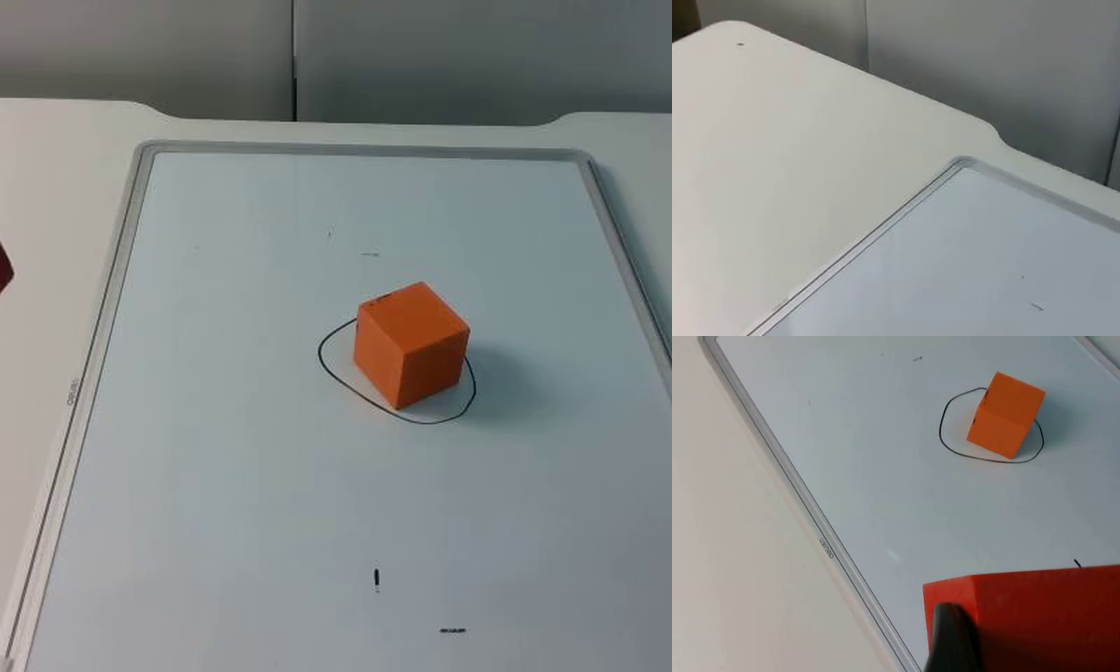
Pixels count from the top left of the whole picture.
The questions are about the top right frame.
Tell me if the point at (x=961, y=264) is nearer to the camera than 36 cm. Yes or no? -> no
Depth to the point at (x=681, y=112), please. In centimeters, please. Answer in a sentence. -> The z-distance from the camera to the point at (x=681, y=112) is 93.0 cm.
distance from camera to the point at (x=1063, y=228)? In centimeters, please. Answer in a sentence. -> The camera sees the point at (x=1063, y=228) at a depth of 73.8 cm.
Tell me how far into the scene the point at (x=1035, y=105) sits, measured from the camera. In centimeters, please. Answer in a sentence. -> The estimated depth of the point at (x=1035, y=105) from the camera is 90.0 cm.
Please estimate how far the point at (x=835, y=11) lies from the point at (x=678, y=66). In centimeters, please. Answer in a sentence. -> A straight line from the point at (x=835, y=11) to the point at (x=678, y=66) would be 23.4 cm long.
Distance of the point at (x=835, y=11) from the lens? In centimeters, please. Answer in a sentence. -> From the lens, the point at (x=835, y=11) is about 106.3 cm away.
